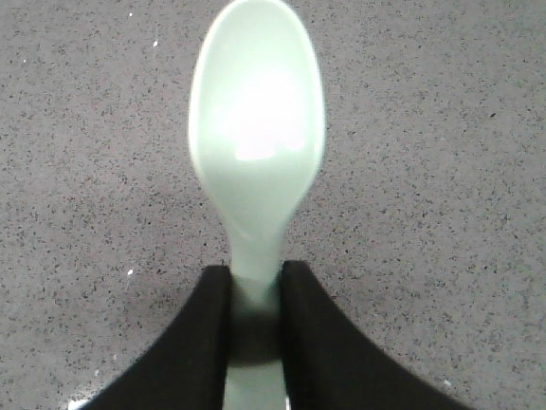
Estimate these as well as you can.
Work out how far point <387, 234> is from the camera's viewpoint.
~15.4 in
What's the camera depth reading for point <491, 217>?
~15.8 in
How far apart, point to point, are point <483, 208> and point <64, 184>?
~13.7 in
Estimate how far from the lens point <170, 382> is.
~2.8 in
how far away is point <64, 184> from the camera in this shot
~14.8 in
Estimate how far from the lens point <483, 208> is.
~15.9 in
What is the Euclidean distance between point <387, 234> and point <347, 243>?
~1.3 in
